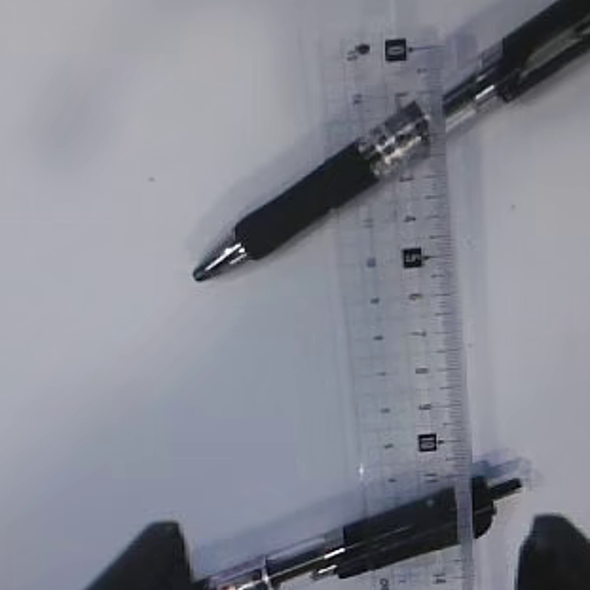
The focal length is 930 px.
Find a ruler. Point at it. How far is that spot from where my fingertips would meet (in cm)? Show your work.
Where the fingertips would meet: at (349, 546), depth ~ 12.1 cm
Ruler: at (395, 236), depth ~ 23.4 cm
Ahead = object depth - fingertip depth = 23.4 - 12.1 = 11.3 cm
Right of the fingertips ~ 1.0 cm
Down from the fingertips ~ -5.4 cm
Distance = sqrt(ahead**2 + right**2 + down**2) = sqrt(11.3**2 + 1.0**2 + (-5.4)**2) = 12.6 cm
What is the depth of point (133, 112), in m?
0.239
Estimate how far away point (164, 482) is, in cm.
26.6
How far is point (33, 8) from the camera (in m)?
0.234
